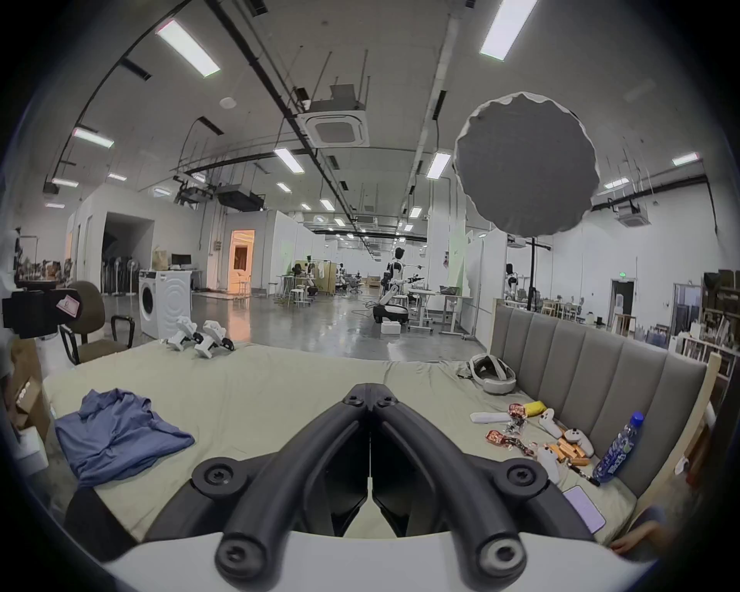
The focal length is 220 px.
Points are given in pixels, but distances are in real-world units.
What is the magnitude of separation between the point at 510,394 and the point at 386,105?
18.933 ft

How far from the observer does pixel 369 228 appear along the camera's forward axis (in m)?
7.618

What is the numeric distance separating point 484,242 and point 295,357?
11.098 feet

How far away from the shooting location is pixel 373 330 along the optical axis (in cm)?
385.0

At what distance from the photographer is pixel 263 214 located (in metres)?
6.703

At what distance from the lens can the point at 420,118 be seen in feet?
13.606

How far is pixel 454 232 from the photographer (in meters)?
4.327

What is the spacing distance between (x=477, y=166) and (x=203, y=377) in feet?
5.411

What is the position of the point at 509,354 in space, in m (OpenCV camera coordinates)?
(0.676, 0.283, 0.901)

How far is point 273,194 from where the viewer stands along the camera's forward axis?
691.0cm

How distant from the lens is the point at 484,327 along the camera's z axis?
9.979ft

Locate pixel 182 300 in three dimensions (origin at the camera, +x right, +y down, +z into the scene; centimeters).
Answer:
(-237.8, 5.6, 212.3)

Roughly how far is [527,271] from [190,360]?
937.0cm

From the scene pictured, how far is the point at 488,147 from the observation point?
85.2cm

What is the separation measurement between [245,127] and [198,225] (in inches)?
150.93

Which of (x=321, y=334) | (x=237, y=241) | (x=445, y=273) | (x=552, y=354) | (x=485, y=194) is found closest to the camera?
(x=552, y=354)

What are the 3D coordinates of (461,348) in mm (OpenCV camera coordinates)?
(1349, 779, 3014)

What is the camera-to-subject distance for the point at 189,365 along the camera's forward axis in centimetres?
74.0

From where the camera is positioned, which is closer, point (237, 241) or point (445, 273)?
point (445, 273)

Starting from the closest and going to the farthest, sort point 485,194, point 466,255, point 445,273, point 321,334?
point 485,194 < point 321,334 < point 466,255 < point 445,273

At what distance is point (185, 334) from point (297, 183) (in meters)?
7.486

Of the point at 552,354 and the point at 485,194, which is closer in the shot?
the point at 552,354

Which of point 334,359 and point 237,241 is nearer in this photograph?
point 334,359
